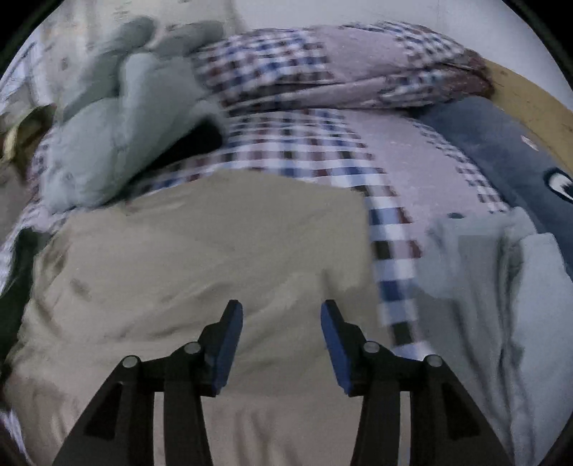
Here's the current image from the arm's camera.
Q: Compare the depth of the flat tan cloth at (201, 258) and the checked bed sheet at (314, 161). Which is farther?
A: the checked bed sheet
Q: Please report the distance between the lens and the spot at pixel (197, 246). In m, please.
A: approximately 0.238 m
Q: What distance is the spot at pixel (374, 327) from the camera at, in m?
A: approximately 0.183 m
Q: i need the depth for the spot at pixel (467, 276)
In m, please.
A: approximately 0.157 m
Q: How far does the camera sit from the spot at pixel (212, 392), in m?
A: approximately 0.061 m
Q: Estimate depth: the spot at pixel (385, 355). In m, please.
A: approximately 0.070 m
